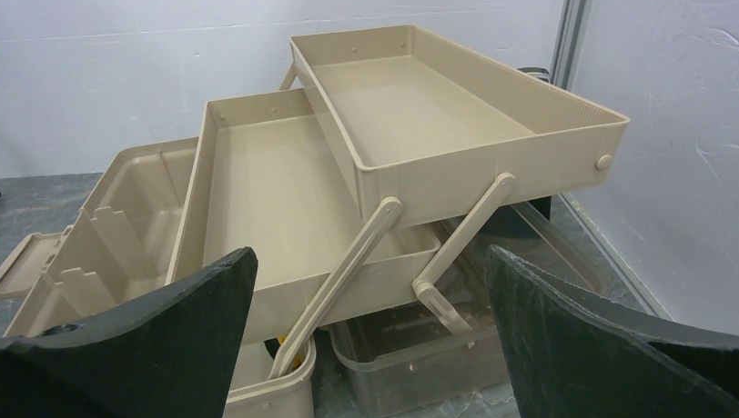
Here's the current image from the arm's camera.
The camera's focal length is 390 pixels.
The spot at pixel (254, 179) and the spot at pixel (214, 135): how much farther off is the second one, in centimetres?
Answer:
7.5 centimeters
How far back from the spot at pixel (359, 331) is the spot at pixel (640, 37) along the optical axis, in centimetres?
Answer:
7.2 centimeters
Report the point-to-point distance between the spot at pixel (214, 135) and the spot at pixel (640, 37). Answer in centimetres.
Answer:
52.8 centimeters
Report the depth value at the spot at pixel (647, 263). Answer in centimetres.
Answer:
47.3 centimeters
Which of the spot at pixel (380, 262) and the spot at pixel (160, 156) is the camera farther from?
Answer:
The spot at pixel (160, 156)
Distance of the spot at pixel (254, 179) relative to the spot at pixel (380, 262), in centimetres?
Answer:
22.5 centimeters
